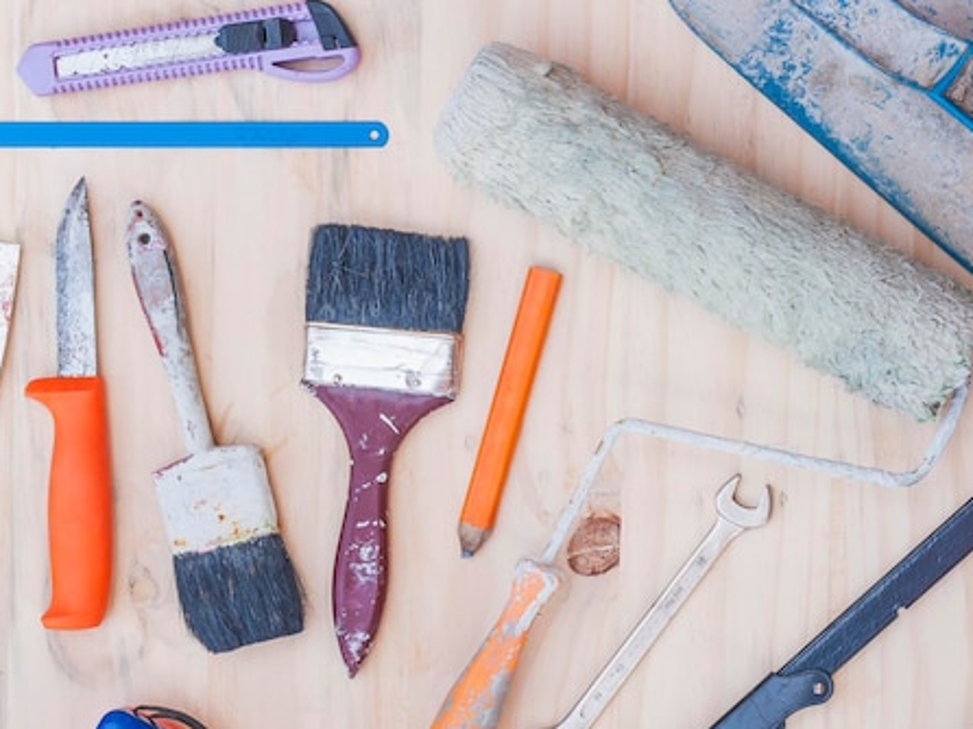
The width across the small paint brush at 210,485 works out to 5.2 cm.
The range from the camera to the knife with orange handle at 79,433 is 103.1 cm.
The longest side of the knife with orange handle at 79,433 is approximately 21.0 cm.
